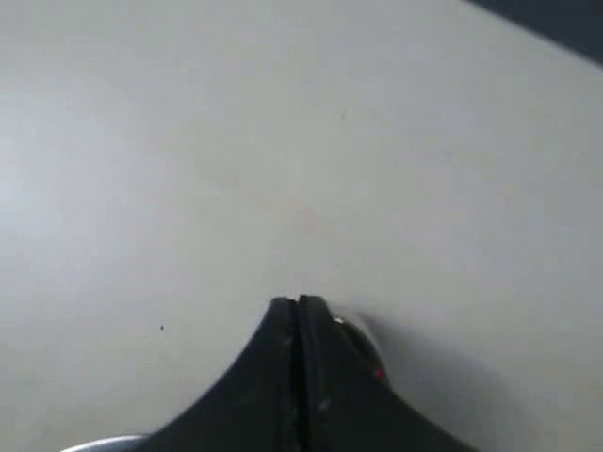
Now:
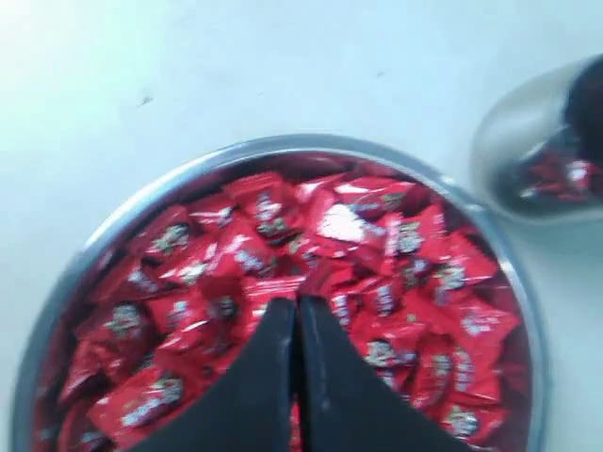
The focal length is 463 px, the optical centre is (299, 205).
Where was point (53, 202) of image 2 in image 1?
out of view
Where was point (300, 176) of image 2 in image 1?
out of view
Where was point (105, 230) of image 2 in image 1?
out of view
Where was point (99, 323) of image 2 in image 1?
out of view
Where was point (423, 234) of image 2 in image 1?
out of view
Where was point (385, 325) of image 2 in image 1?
out of view
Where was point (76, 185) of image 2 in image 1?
out of view
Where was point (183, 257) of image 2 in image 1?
out of view
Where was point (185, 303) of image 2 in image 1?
out of view
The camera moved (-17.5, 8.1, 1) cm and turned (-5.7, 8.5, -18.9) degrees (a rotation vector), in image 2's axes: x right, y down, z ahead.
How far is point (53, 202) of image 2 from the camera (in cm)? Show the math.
Same point in image 1: out of view, so can't triangulate
Depth by eye ≈ 22.6 cm
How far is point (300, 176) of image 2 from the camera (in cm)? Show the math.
Same point in image 1: out of view, so can't triangulate
Depth by eye ≈ 22.7 cm
